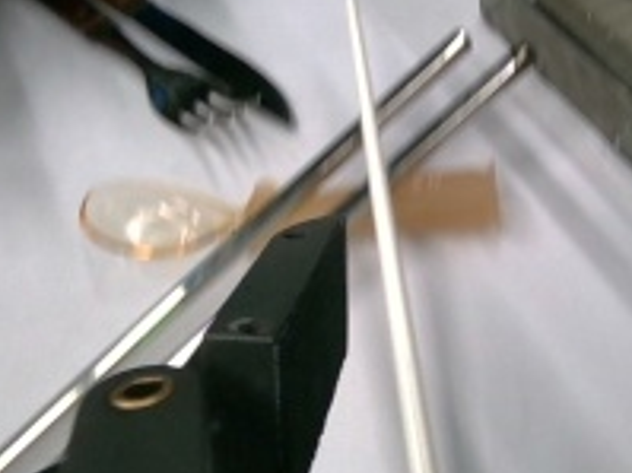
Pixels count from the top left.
Operator: How far is pixel [290, 176] from pixel [122, 77]?
A: 5 cm B: 10 cm
Robot: B
Operator: How far away does pixel [7, 226] sit from the point where this was shot?
A: 59 cm B: 17 cm C: 26 cm D: 39 cm
Robot: C
Operator: What distance is pixel [582, 163] from the camera at?
A: 37 cm B: 21 cm C: 12 cm D: 65 cm
Robot: B
Operator: Work out how far pixel [49, 138] is from the camera's viewpoint.
A: 15 cm B: 28 cm
Robot: B
